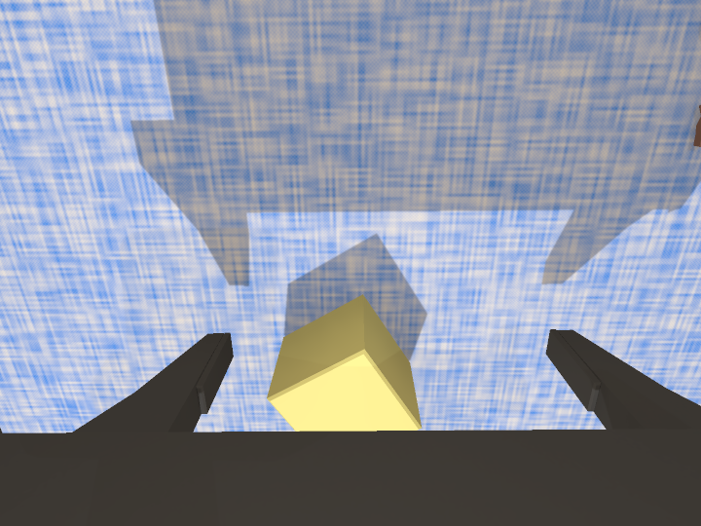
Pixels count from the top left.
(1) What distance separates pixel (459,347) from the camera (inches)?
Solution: 6.4 inches
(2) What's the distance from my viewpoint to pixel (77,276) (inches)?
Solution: 6.0 inches
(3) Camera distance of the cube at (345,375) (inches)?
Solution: 5.0 inches
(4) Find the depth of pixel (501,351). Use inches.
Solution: 6.4 inches
